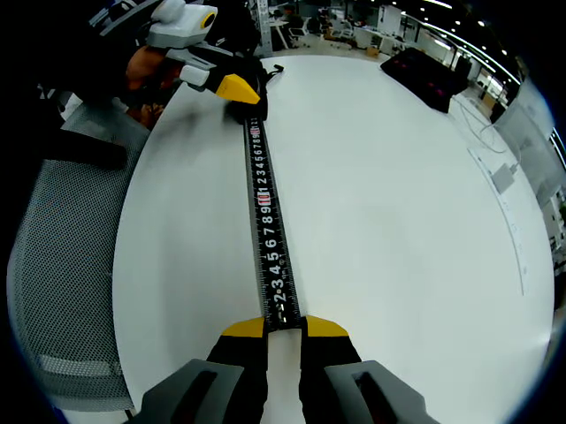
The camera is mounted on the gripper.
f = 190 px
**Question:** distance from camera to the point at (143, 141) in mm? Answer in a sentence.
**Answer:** The distance from the camera to the point at (143, 141) is 248 mm.

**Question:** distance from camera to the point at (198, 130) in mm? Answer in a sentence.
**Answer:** The distance from the camera to the point at (198, 130) is 225 mm.

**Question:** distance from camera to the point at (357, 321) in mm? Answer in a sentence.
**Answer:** The distance from the camera to the point at (357, 321) is 120 mm.

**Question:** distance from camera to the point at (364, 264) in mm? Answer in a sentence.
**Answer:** The distance from the camera to the point at (364, 264) is 137 mm.

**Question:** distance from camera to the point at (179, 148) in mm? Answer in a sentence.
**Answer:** The distance from the camera to the point at (179, 148) is 213 mm.

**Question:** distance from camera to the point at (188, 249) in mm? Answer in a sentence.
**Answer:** The distance from the camera to the point at (188, 249) is 152 mm.

